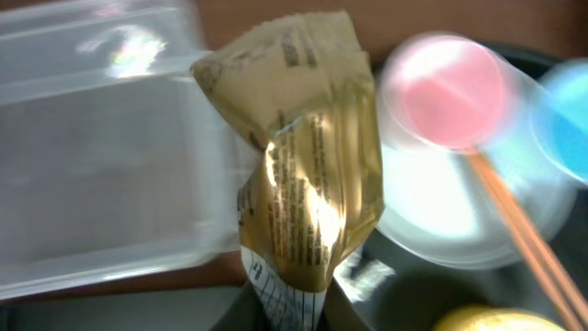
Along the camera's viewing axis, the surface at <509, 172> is 26.8 cm out.
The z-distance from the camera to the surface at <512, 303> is 26.2 cm.
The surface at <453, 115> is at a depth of 19.8 cm.
